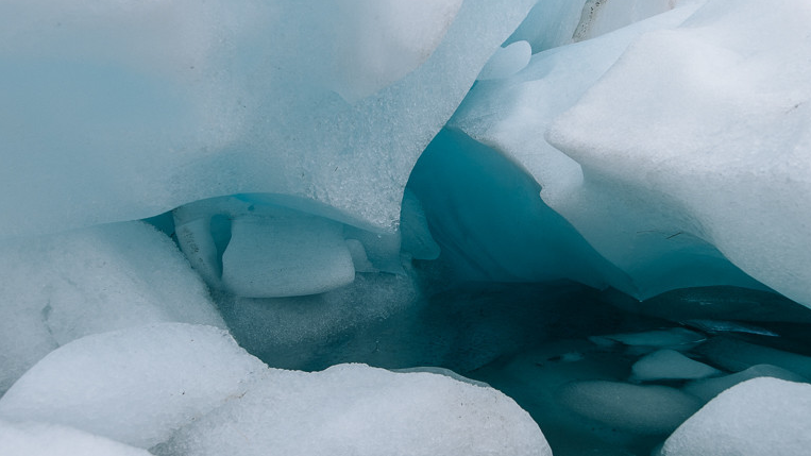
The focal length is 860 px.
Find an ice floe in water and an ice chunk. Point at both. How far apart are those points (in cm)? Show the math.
Ice floe in water: at (133, 381), depth ~ 165.5 cm
Ice chunk: at (360, 448), depth ~ 158.0 cm
Gap across the image ~ 46.1 cm
Depth gap = 165.5 - 158.0 = 7.5 cm
Total distance = sqrt(gap across the image**2 + depth gap**2) = sqrt(46.1**2 + 7.5**2) = 46.7 cm
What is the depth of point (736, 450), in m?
1.58
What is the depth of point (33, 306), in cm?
192.6
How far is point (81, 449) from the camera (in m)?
1.37
